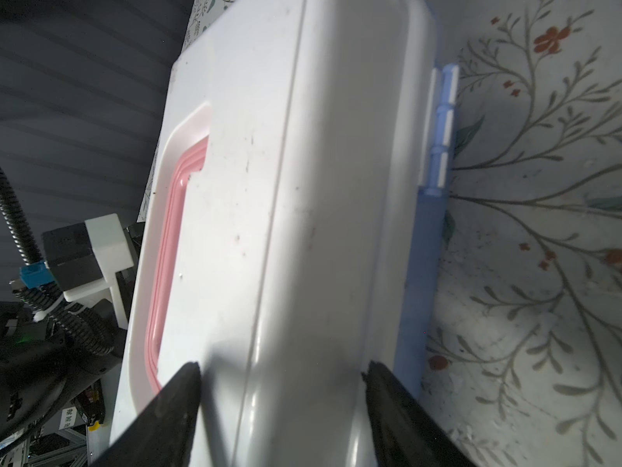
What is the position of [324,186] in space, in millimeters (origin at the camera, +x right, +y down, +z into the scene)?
(3, -13, 76)

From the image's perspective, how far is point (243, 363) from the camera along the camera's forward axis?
7.6 centimetres

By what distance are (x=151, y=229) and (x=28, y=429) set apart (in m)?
0.20

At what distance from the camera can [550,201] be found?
0.14 m

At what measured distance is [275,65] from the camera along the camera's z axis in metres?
0.08

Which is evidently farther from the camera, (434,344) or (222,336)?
(434,344)

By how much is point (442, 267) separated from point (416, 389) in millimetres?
67

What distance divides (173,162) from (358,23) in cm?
12.1

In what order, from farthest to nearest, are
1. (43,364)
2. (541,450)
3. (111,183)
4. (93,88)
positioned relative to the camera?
(111,183) > (93,88) > (43,364) > (541,450)

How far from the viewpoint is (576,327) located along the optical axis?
128 millimetres

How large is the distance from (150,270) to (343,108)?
6.01 inches

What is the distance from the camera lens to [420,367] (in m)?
0.16

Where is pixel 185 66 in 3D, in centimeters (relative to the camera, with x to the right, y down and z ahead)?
(-7.3, -9.1, 14.4)

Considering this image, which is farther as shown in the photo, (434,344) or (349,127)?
(434,344)

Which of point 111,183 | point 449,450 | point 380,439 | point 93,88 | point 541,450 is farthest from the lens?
point 111,183

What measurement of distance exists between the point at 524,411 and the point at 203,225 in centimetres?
16.9

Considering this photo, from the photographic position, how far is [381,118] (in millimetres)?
88

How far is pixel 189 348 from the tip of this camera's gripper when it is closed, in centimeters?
4.0

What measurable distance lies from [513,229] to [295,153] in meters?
0.13

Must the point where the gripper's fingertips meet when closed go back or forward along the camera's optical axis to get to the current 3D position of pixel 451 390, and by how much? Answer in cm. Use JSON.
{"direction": "forward", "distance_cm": 6.0}

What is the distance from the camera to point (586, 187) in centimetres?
13.1

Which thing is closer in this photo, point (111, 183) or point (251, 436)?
point (251, 436)

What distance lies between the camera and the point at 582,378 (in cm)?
12.5

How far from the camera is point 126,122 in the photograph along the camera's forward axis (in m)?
0.55

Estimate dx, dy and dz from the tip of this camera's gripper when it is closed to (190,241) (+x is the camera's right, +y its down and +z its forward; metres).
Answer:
(-0.046, -0.045, 0.022)

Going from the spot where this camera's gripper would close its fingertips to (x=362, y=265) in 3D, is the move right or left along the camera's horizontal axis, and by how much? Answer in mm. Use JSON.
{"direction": "right", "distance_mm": 27}

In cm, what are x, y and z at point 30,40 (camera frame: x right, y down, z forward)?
(-50.2, -32.4, 41.3)
